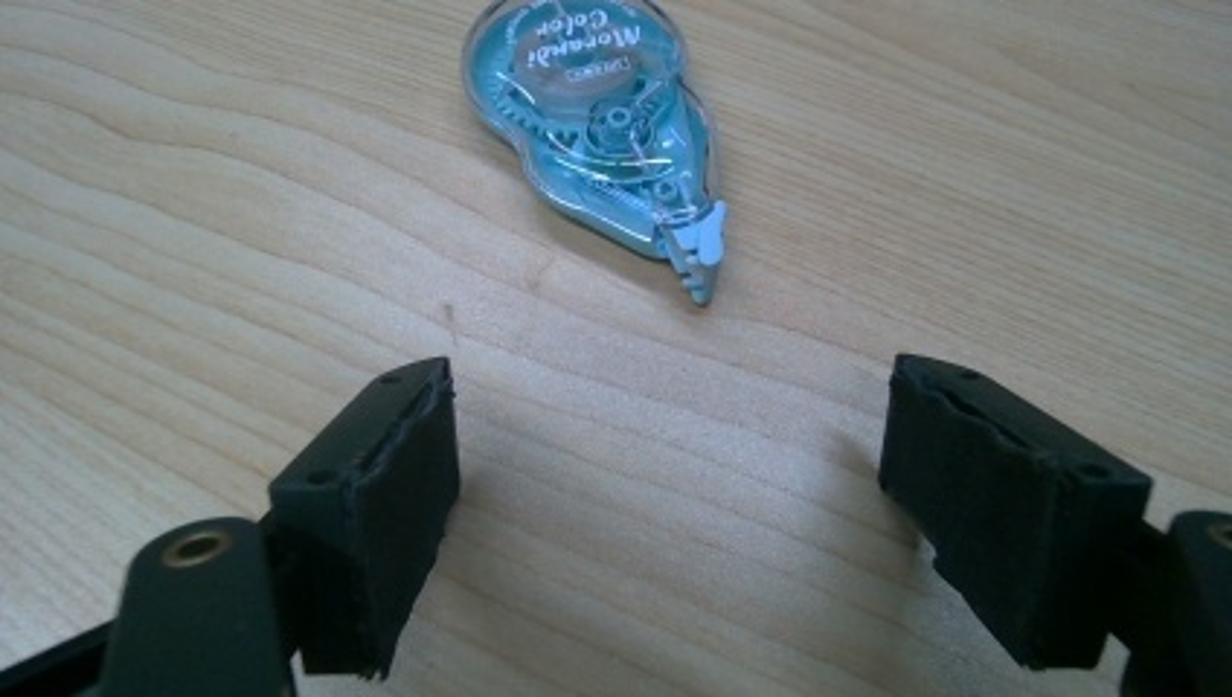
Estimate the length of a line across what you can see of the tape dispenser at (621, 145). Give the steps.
Actual size ≈ 4.0 cm
Endpoints: (528, 176), (707, 117)
Size in pixels = √((707 − 528)² + (176 − 117)²) = 188 px
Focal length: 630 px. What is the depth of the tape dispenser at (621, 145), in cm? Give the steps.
Depth = focal length × actual size / size in pixels = 630 × 4.0 / 188 = 13.4 cm
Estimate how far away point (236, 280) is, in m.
0.126
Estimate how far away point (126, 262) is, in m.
0.128
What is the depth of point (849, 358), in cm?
11.8
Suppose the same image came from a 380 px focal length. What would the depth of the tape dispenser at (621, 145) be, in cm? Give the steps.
Depth = focal length × actual size / size in pixels = 380 × 4.0 / 188 = 8.1 cm
